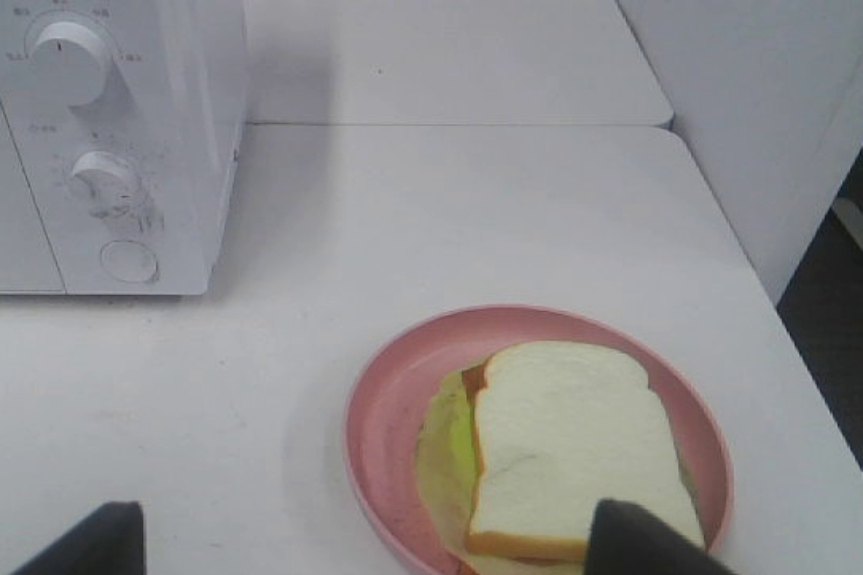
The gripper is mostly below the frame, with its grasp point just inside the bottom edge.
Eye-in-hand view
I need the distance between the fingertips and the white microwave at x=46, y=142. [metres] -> 0.398 m
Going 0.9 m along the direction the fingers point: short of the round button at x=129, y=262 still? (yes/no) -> no
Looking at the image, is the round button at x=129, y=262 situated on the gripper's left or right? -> left
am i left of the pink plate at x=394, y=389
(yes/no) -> yes
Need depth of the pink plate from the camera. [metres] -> 0.482 m
